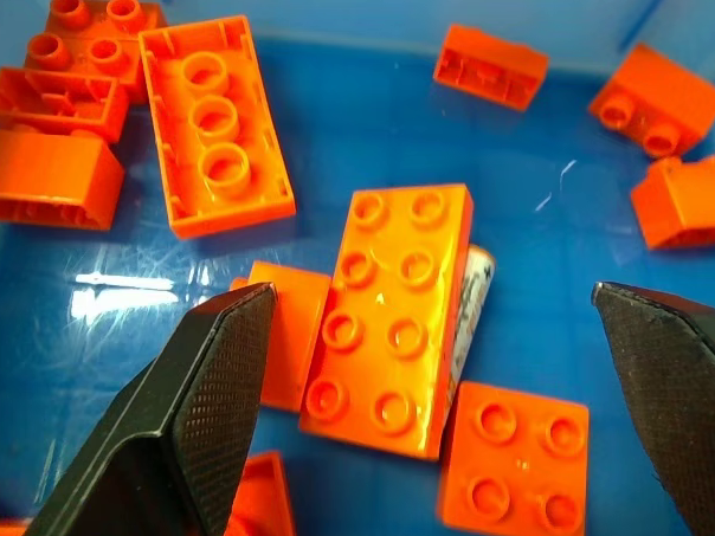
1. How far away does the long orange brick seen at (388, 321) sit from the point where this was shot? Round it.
10 centimetres.
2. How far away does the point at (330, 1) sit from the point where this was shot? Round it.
14 centimetres.
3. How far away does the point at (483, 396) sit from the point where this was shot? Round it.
10 centimetres.
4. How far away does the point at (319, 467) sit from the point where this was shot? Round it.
11 centimetres.
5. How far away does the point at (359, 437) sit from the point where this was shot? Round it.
10 centimetres.
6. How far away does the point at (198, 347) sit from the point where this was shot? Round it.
7 centimetres.
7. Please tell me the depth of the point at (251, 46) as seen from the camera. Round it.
13 centimetres.
